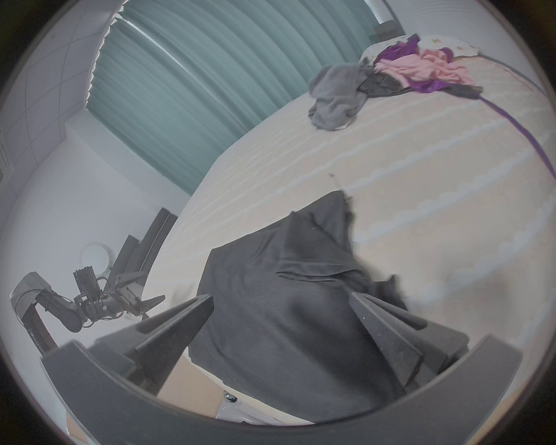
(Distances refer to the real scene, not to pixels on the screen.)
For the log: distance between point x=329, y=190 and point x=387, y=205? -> 8.7 cm.
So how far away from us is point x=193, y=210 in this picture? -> 71.5 cm.
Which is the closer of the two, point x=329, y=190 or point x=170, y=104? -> Point x=329, y=190.
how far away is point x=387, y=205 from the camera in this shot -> 14.5 cm.
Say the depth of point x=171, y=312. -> 6.0 cm.
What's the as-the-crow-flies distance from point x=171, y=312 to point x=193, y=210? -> 76.5 cm.
